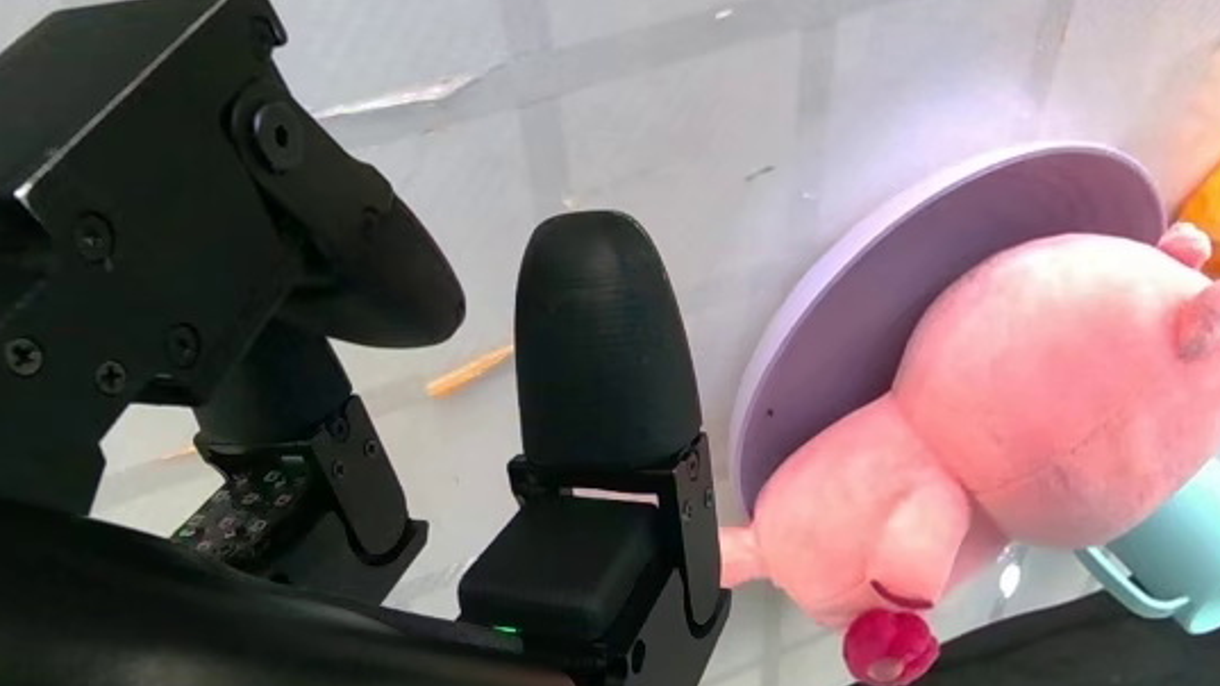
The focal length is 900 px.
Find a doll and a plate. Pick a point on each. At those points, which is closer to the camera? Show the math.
Doll: pixel (1030, 439), depth ≈ 28.4 cm
Plate: pixel (871, 303), depth ≈ 33.0 cm
Depths: 28.4 < 33.0
Answer: doll
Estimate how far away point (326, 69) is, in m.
0.210
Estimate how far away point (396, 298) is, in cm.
11.3
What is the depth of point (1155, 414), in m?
0.272
